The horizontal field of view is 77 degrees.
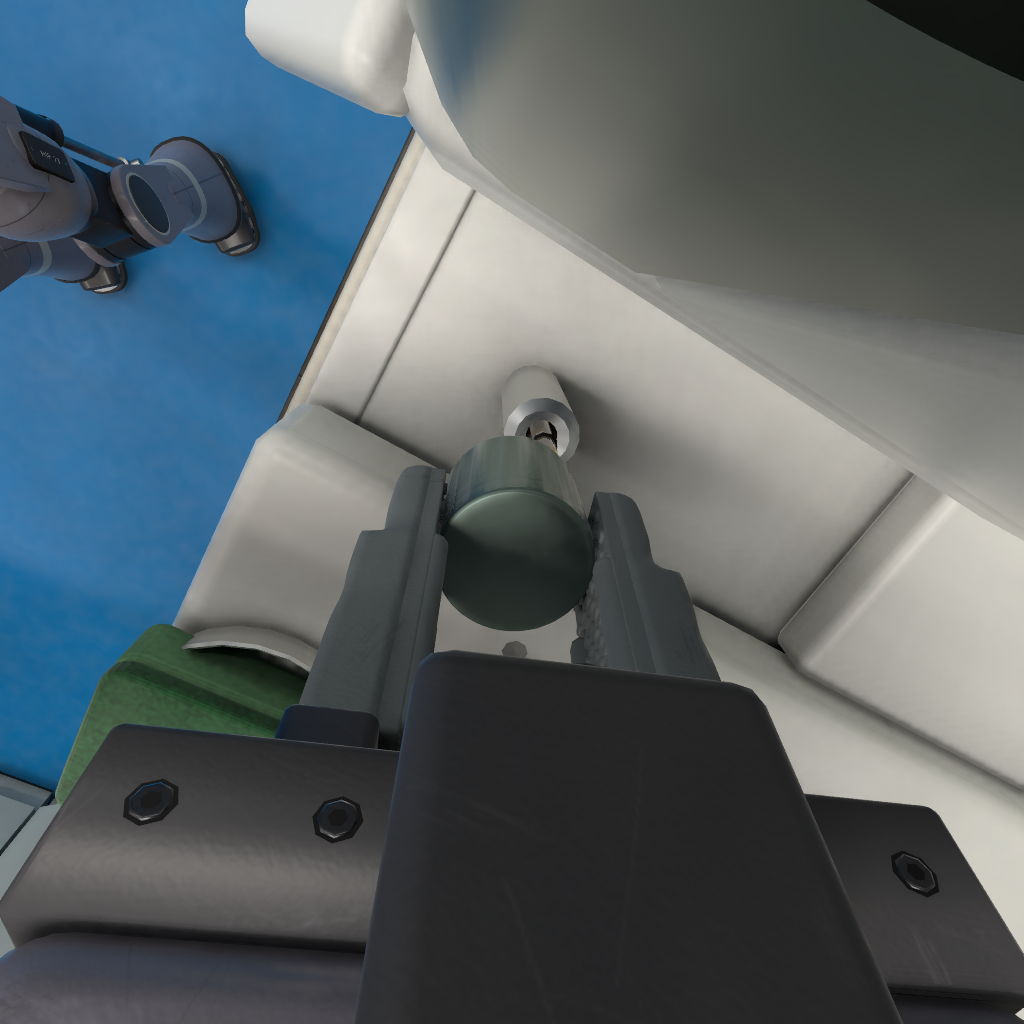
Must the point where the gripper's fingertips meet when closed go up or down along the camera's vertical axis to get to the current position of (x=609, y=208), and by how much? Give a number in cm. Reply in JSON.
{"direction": "up", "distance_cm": 3.3}

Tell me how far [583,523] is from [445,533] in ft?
0.096

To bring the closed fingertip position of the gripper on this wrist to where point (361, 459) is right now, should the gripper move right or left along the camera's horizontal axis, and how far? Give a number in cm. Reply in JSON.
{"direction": "left", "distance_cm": 5.2}

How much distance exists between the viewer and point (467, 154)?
111 mm

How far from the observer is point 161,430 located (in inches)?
58.82

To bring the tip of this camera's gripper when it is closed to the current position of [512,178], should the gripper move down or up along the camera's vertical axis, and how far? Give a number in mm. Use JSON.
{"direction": "up", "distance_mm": 48}

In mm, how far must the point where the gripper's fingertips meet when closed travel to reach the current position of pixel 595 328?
121

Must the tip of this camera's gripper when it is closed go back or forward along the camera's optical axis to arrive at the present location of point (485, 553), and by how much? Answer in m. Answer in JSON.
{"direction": "back", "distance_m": 0.020}

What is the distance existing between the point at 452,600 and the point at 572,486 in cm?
3.9

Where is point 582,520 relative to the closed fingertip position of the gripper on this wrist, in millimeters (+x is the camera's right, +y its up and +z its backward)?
(15, 2, 22)

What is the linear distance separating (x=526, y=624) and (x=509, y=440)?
49mm

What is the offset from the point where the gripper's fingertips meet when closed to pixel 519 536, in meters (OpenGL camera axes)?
(0.002, -0.001, 0.022)

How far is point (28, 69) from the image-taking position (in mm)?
1224

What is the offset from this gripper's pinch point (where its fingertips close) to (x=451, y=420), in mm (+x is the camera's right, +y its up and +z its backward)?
(-25, 41, -102)

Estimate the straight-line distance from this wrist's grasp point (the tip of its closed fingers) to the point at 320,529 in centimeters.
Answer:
8.7

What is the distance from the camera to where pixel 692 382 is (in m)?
0.257

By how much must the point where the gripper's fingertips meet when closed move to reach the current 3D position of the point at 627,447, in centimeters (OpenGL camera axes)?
(4.8, 3.1, -10.8)

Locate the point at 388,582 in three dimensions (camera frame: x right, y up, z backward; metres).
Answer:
(-0.021, -0.012, -0.110)

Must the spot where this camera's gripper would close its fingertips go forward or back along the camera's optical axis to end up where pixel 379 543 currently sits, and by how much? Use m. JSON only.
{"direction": "back", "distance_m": 0.039}

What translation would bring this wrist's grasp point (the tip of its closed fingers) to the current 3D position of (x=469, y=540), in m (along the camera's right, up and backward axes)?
(-0.009, -0.002, 0.022)
